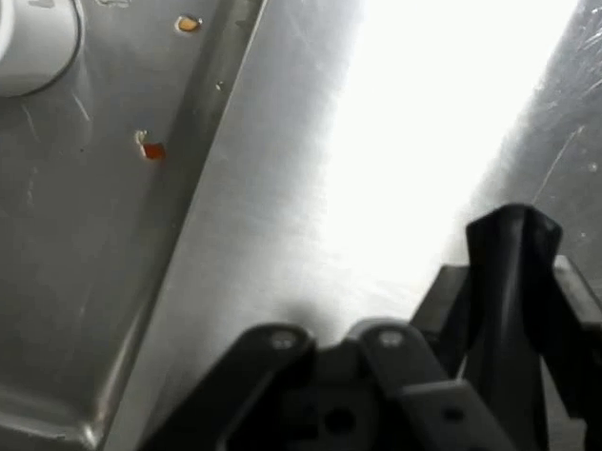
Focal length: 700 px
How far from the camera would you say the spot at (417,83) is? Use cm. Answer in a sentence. Measured from the camera, the spot at (417,83) is 27.4 cm away.
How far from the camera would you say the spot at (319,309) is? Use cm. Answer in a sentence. Measured from the camera, the spot at (319,309) is 28.6 cm away.
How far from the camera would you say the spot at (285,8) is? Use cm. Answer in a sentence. Measured from the camera, the spot at (285,8) is 26.5 cm away.
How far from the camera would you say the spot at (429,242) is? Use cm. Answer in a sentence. Measured from the camera, the spot at (429,242) is 28.4 cm away.
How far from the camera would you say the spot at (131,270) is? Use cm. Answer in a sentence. Measured from the camera, the spot at (131,270) is 45.2 cm away.
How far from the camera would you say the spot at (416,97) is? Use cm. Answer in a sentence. Measured from the camera, the spot at (416,97) is 27.5 cm away.
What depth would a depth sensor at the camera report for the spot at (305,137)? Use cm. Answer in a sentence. From where the picture was taken, the spot at (305,137) is about 27.4 cm away.
